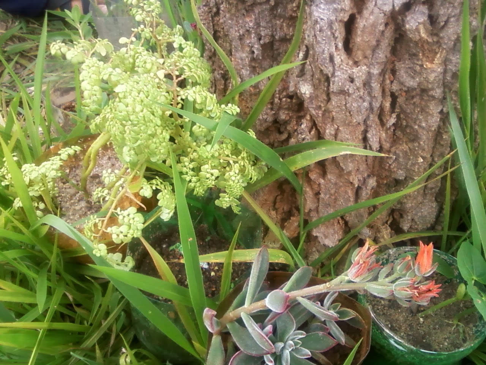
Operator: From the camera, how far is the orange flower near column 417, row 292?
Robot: ~418 millimeters
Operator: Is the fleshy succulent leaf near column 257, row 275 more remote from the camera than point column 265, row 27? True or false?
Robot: False
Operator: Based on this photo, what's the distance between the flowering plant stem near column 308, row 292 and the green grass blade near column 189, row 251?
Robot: ~116 millimeters
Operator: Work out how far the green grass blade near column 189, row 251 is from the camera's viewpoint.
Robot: ~486 millimeters
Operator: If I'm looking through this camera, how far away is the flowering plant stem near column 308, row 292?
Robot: ~430 millimeters
